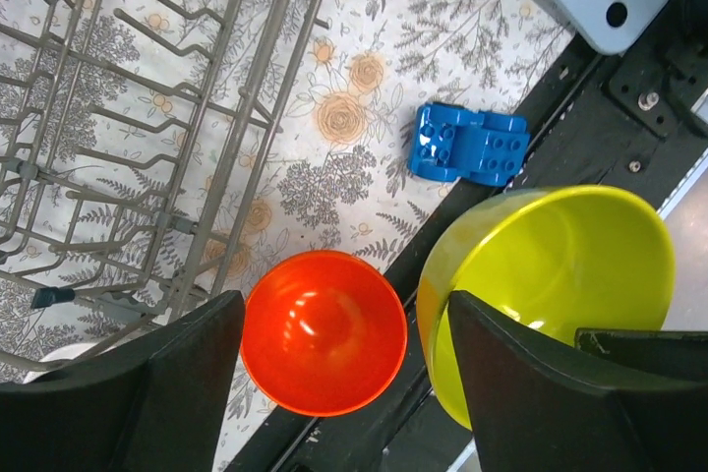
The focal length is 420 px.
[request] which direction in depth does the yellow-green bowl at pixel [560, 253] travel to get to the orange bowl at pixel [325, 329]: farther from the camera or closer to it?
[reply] farther
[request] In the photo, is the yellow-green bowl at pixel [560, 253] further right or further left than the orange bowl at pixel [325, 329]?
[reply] right
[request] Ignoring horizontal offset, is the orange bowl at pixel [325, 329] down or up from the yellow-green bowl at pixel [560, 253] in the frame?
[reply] down
